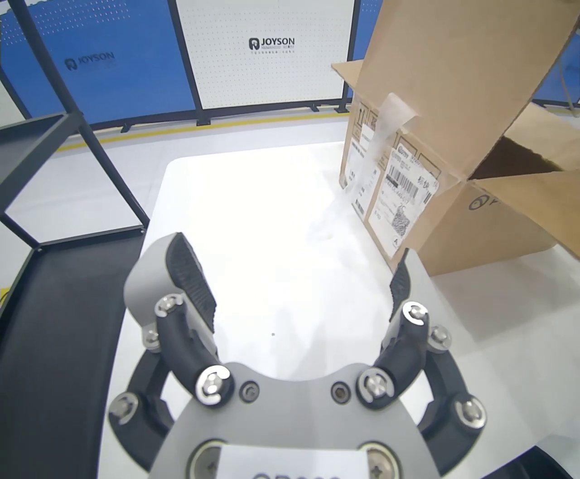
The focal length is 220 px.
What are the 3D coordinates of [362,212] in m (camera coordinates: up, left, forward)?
(0.044, -0.109, 0.352)

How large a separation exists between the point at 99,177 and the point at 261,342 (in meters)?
2.043

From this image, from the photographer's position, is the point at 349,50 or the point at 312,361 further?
the point at 349,50

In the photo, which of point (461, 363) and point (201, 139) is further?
point (201, 139)

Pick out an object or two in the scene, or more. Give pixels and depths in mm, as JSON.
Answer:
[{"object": "labelled box", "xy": [452, 227], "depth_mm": 220}]

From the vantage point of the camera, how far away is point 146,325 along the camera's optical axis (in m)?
0.080

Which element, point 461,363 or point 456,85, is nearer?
point 456,85

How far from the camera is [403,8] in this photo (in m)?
0.195

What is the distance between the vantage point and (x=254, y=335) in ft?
0.798

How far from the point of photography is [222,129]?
6.903ft

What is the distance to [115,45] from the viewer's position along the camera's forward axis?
1.556m

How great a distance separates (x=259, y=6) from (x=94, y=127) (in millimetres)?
1863

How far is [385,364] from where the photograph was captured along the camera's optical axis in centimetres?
6.5

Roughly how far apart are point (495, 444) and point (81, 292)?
82.5 cm

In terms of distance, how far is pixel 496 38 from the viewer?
0.420 ft

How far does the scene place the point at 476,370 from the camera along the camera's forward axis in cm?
21.7

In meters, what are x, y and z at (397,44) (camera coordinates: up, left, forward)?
(0.207, -0.108, 0.215)

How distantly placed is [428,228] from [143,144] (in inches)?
95.66
